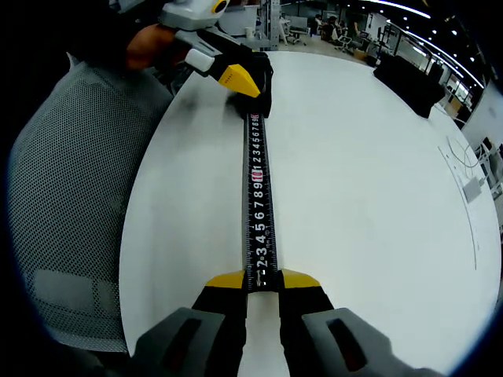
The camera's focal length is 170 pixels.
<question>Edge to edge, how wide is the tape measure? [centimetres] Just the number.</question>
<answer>2.4</answer>
